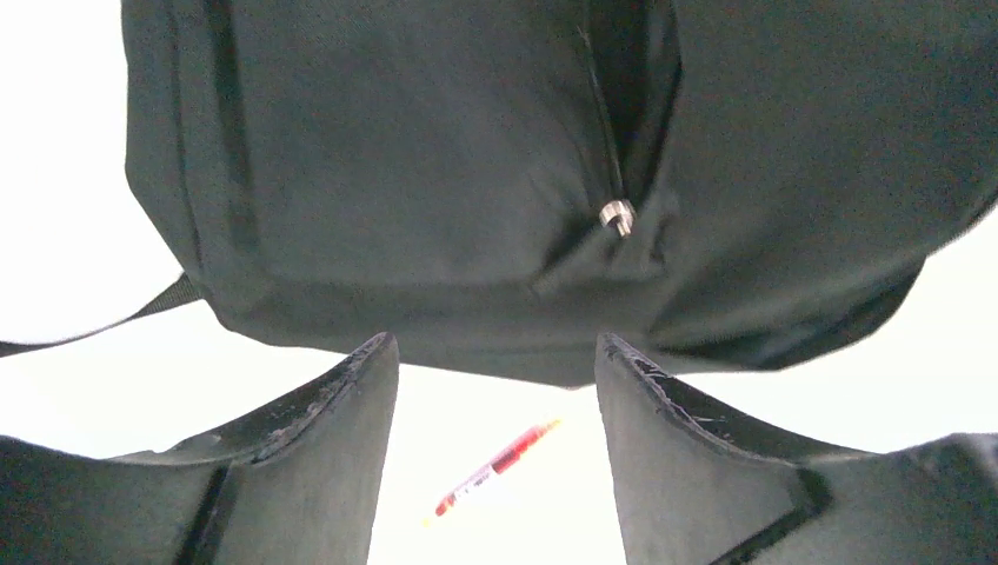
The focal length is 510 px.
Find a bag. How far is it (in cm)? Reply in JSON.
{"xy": [493, 179], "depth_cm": 20.2}
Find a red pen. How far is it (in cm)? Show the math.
Pixel: (511, 453)
Edge pixels: (424, 524), (555, 419)
Size in the image = sqrt((555 - 424)^2 + (524 - 419)^2) = 168 px
Actual size: about 11.0 cm
Distance from the camera = focal length * actual size / size in the image = 510 * 11.0 / 168 = 33.4 cm
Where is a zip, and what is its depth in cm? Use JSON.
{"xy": [618, 214], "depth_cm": 20.4}
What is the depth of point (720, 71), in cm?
24.3
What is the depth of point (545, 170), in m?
0.20
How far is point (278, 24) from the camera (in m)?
0.20
